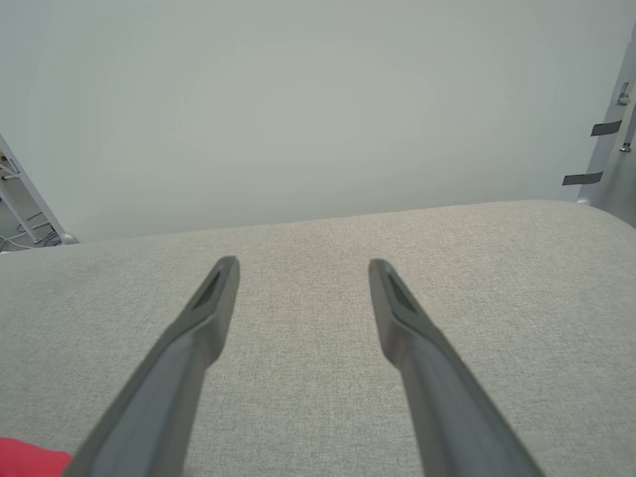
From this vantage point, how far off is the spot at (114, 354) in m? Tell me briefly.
The camera depth at the spot at (114, 354) is 0.294 m.
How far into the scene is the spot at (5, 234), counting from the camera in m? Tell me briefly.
The spot at (5, 234) sits 1.445 m from the camera.
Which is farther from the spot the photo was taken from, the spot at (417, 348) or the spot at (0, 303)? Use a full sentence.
As for the spot at (417, 348) and the spot at (0, 303), the farther away is the spot at (0, 303).
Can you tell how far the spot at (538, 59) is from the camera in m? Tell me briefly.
The camera depth at the spot at (538, 59) is 0.509 m.
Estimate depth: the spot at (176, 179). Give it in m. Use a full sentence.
The spot at (176, 179) has a depth from the camera of 0.675 m.
